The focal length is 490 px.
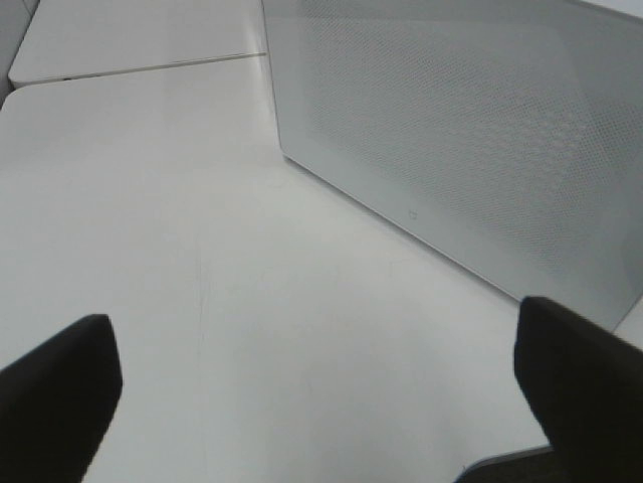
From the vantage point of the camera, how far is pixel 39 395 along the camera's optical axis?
0.294 feet

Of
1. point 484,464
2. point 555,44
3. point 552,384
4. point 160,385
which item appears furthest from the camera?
point 160,385

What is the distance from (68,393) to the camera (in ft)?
0.324

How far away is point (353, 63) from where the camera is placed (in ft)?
1.231

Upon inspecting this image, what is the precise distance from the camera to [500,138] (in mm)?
320

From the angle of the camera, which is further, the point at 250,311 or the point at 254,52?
the point at 254,52

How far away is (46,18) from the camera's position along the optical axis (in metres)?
0.794

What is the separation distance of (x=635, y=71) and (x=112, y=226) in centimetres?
44.6

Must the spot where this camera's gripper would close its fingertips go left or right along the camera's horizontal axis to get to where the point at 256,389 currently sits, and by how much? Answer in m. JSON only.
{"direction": "left", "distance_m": 0.048}

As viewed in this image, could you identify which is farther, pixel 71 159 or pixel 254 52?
pixel 254 52

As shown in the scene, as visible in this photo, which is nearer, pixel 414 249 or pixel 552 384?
pixel 552 384

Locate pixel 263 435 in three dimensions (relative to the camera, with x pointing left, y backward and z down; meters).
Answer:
(0.040, -0.357, 0.154)

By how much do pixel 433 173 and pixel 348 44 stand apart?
0.116 m

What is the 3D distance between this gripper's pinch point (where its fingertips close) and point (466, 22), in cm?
23.8

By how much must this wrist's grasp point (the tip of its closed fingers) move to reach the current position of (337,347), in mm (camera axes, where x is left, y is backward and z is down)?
(-14, -278, 71)

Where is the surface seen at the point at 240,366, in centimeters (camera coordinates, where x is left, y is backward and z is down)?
(6.2, -39.1, 11.6)

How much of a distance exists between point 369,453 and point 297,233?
20.6cm

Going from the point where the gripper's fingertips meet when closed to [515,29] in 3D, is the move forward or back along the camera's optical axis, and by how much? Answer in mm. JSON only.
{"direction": "forward", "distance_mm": 149}

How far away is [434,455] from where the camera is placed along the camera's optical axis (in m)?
0.343

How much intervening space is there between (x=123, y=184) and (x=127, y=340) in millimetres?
191

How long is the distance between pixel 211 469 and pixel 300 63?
1.044 feet

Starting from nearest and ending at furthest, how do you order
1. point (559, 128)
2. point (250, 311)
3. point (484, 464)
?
point (559, 128), point (484, 464), point (250, 311)

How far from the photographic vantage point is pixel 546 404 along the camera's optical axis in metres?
0.109

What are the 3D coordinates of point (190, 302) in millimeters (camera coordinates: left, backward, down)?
(112, -432, 72)

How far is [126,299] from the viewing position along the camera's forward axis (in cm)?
43.8

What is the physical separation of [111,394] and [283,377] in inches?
11.07

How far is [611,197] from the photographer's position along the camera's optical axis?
0.944 ft
